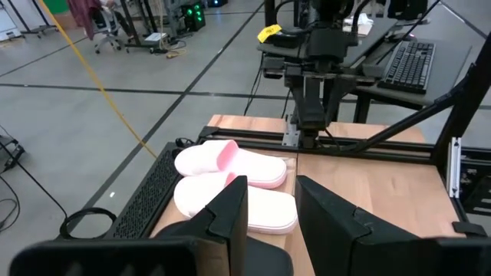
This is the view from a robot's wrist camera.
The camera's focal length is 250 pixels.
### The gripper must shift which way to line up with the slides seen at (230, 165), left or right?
left

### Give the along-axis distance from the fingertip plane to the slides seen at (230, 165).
39.5cm

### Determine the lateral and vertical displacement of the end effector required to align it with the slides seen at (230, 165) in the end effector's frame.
left 4.9cm and down 18.1cm

